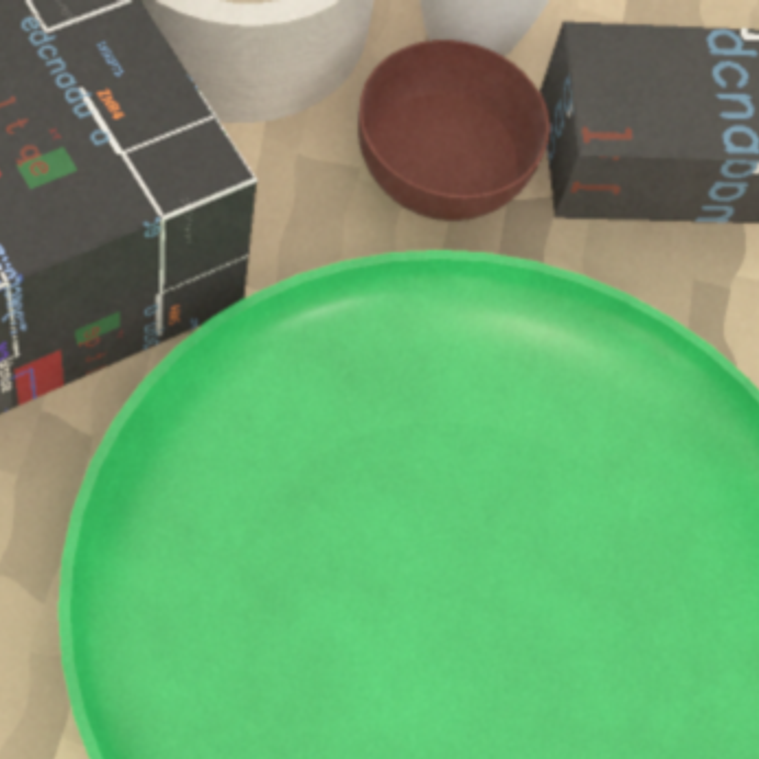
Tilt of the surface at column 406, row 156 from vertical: 90°
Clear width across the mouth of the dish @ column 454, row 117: 0.058 meters
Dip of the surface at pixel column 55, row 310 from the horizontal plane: 90°
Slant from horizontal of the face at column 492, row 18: 81°
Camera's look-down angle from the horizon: 61°
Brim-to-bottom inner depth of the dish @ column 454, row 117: 0.020 meters
